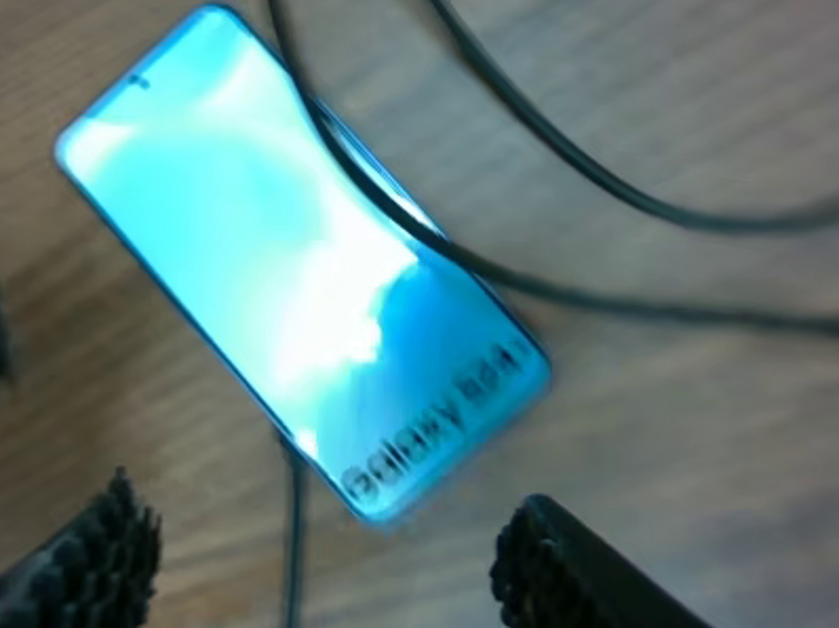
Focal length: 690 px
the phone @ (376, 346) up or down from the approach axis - down
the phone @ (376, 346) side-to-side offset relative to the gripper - 0.9 cm to the right
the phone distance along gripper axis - 10.8 cm
